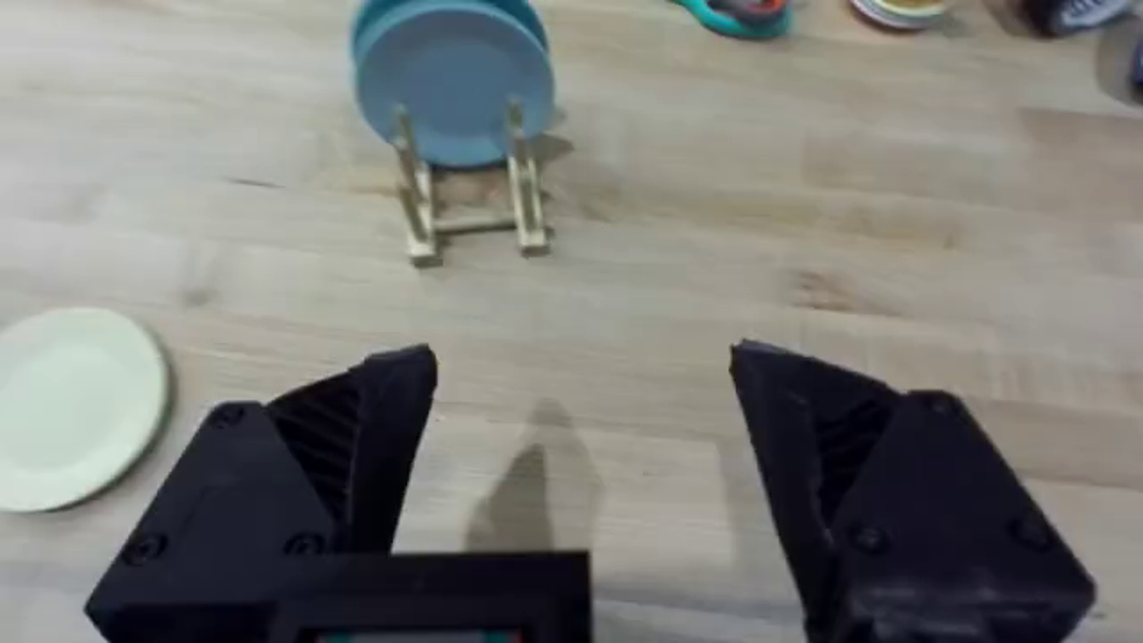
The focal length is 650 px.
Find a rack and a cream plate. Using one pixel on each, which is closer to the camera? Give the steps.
Rack: at (468, 202), depth ≈ 42.6 cm
Cream plate: at (72, 409), depth ≈ 36.4 cm
Depths: 36.4 < 42.6
Closer to the camera: cream plate
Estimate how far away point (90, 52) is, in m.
0.46
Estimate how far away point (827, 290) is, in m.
0.41
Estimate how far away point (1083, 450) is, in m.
0.38
